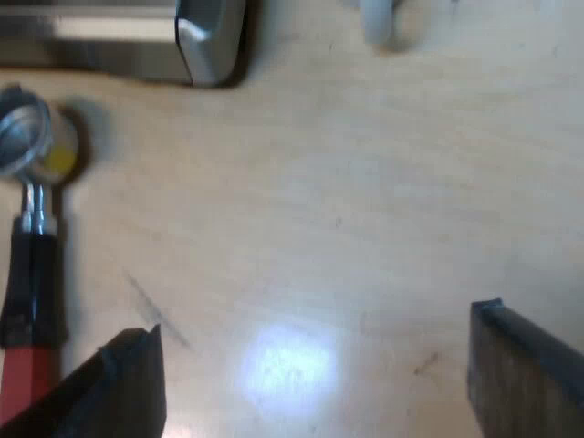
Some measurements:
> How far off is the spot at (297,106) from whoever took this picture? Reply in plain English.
Looks like 0.353 m.
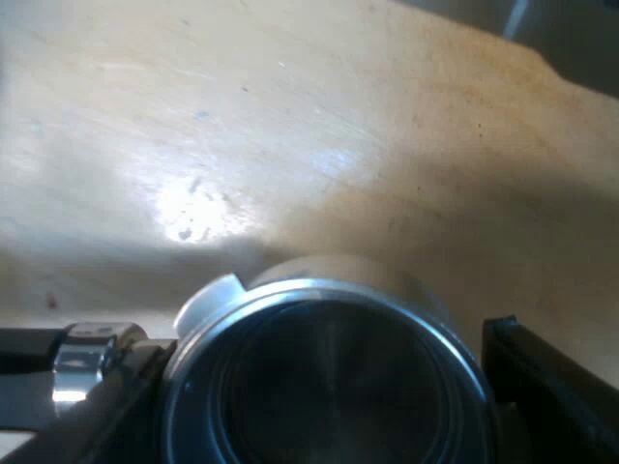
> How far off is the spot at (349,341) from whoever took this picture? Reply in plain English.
Looks like 0.117 m.
